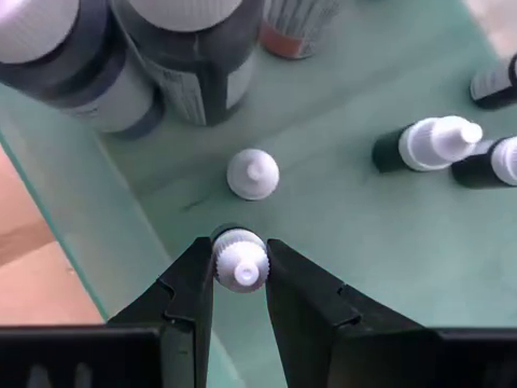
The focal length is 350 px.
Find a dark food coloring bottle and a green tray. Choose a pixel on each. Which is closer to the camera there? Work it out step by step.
Dark food coloring bottle: pixel (437, 141), depth ≈ 11.0 cm
Green tray: pixel (437, 246), depth ≈ 15.0 cm
Compare the depths: 11.0 < 15.0
Closer: dark food coloring bottle
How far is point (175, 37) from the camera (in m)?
0.074
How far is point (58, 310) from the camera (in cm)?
15.7
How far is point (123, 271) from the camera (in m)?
0.155
